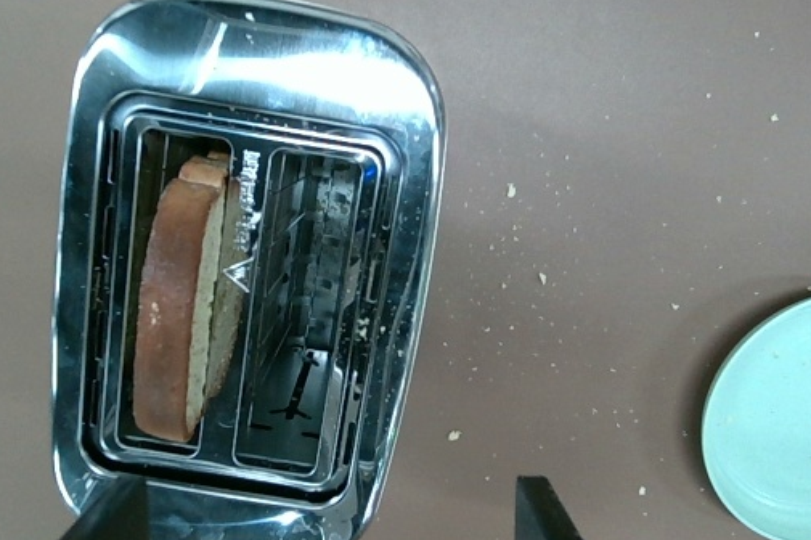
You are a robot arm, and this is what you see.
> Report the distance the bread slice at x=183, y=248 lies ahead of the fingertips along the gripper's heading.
5.3 cm
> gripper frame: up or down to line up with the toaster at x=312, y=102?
Up
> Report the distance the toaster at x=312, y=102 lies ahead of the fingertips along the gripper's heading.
8.4 cm
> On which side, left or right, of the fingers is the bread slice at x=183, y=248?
Left
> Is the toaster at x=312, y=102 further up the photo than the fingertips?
Yes
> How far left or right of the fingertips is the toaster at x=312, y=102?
Left by 1.3 cm
